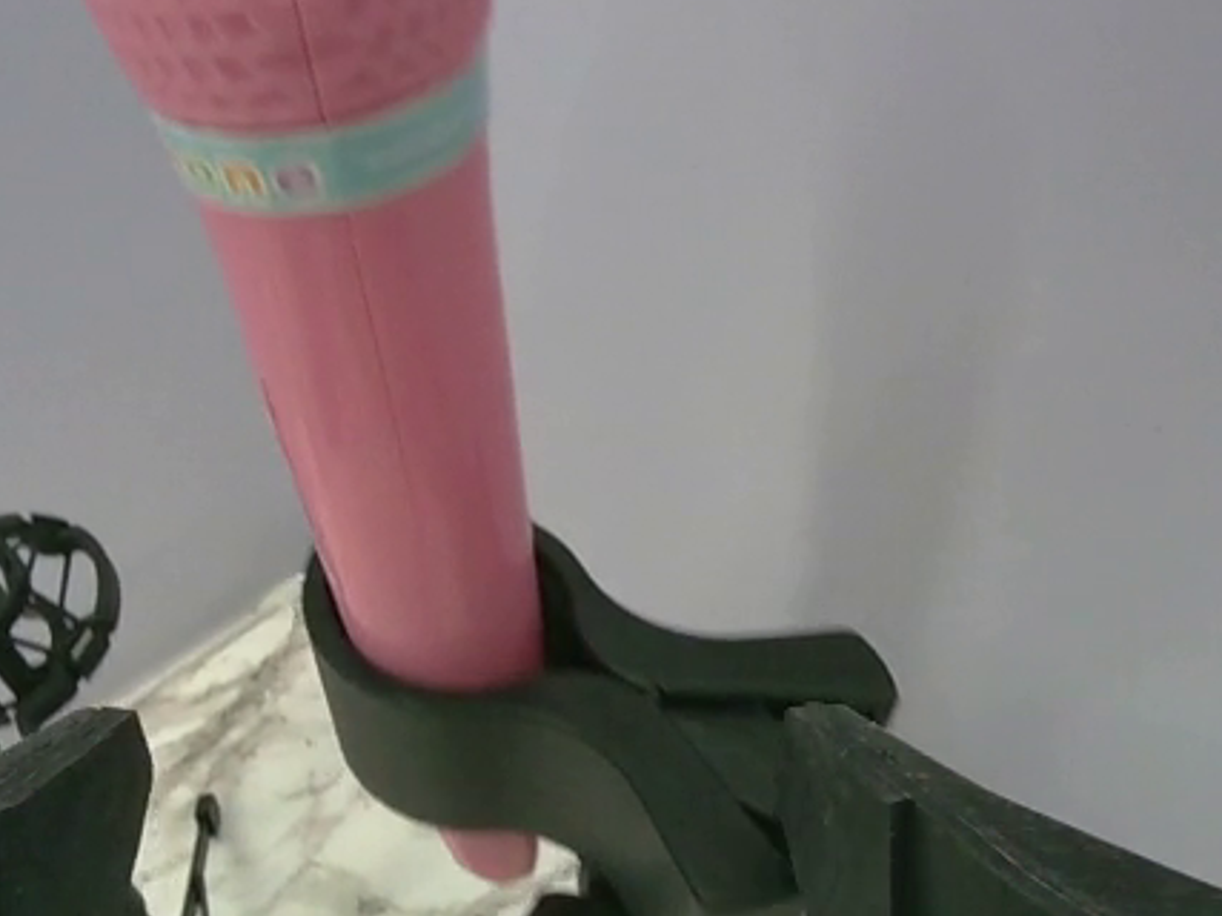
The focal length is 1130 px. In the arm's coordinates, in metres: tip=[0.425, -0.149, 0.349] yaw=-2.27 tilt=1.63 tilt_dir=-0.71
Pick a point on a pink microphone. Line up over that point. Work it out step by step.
Pink microphone: at (356, 270)
Going straight down, the gripper lands: below the picture
Offset right in the picture ≈ -0.003 m
Offset up in the picture ≈ 0.022 m
Picture right, in the arm's axes = (cos(yaw), sin(yaw)) = (cos(-2.27), sin(-2.27)) = (-0.644, -0.765)
Picture up, in the arm's axes = (-sin(yaw), cos(yaw)) = (0.765, -0.644)
Move = offset right × picture right + offset up × picture up = -0.003 × (-0.644, -0.765) + 0.022 × (0.765, -0.644) = (0.019, -0.012) m
Target = tip + move = (0.425, -0.149) + (0.019, -0.012) = (0.444, -0.161) m
Length of the move = √(0.019² + (-0.012)²) = 0.022 m
Lined up before the move (within 0.02 m)? 0.022 ≥ 0.02, so no
